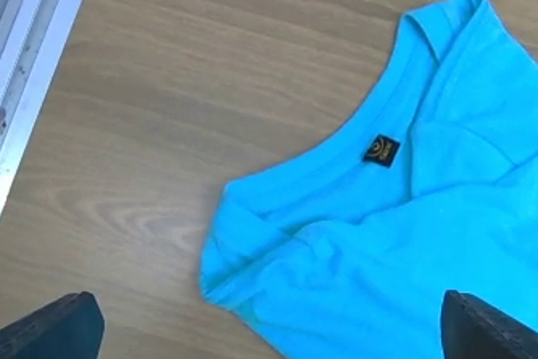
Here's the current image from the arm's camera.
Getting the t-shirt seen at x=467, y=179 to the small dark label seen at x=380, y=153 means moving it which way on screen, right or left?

left

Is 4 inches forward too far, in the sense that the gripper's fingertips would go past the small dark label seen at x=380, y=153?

no

